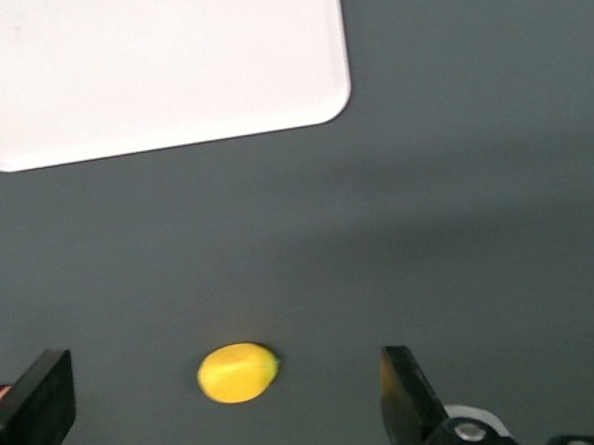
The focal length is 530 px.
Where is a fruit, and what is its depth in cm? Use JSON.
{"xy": [238, 373], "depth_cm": 55.1}
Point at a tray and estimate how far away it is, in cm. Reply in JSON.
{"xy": [135, 4], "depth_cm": 50.1}
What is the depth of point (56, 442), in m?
0.136
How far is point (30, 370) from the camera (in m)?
0.133
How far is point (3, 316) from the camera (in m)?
0.590
